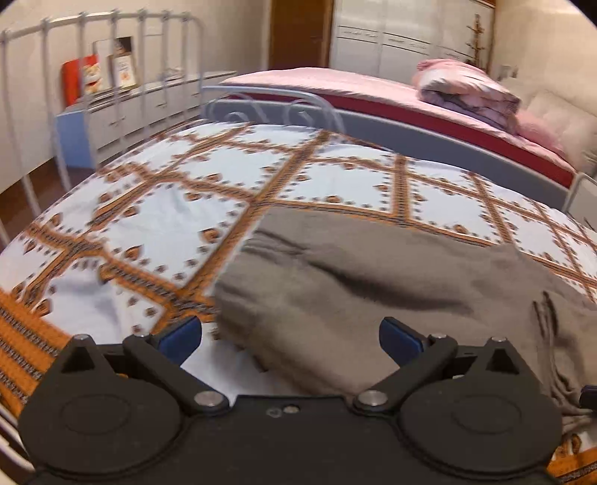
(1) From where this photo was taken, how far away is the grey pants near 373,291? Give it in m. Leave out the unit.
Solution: 0.231
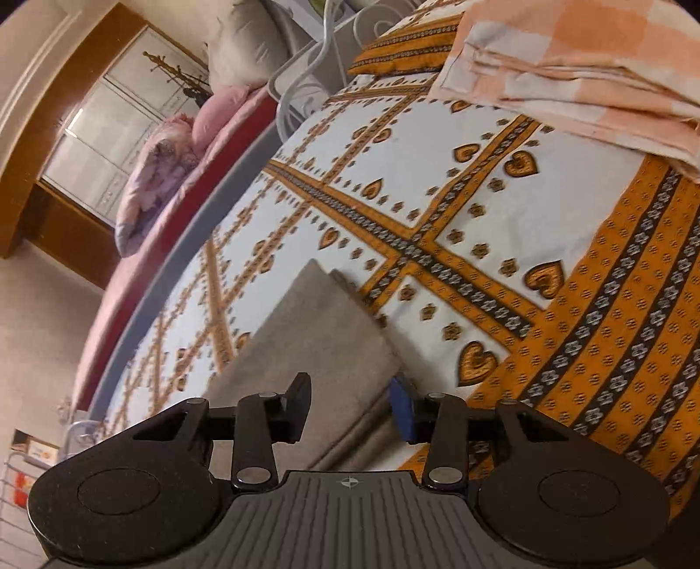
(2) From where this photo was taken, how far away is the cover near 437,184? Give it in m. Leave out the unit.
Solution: 0.240
